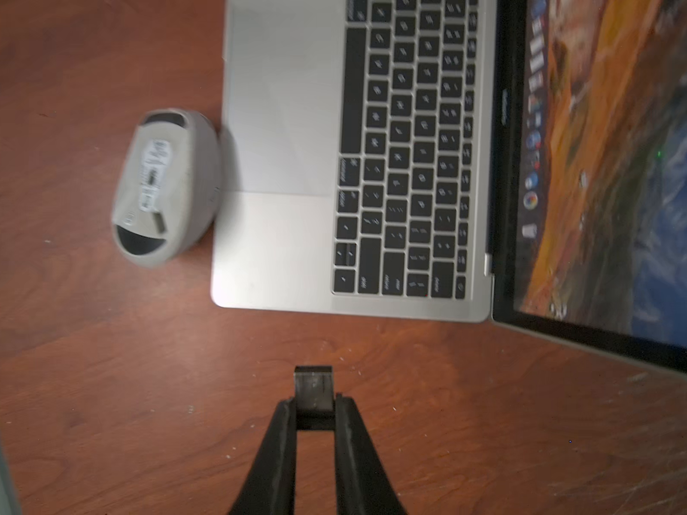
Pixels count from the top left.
### Guess how far the wireless mouse receiver near (312,385) is from the lens.
A) 3.4in B) 6.7in
A

### Give the depth of point (211,427) relative to the camera.
A) 59.0in B) 9.0in C) 31.5in D) 16.8in
B

### Depth reading at the laptop near (276,249)?
A) 16.3in B) 8.7in
B

### distance camera point (323,492)
A) 0.7in B) 1.3in C) 2.5in
C

### depth of the grey-white mouse near (166,187)
A) 7.0in B) 32.5in C) 15.1in D) 3.2in
A

### How far does the grey-white mouse near (166,187) sit from the wireless mouse receiver near (312,385)?
A) 16.0in B) 6.3in C) 3.9in D) 10.0in
B

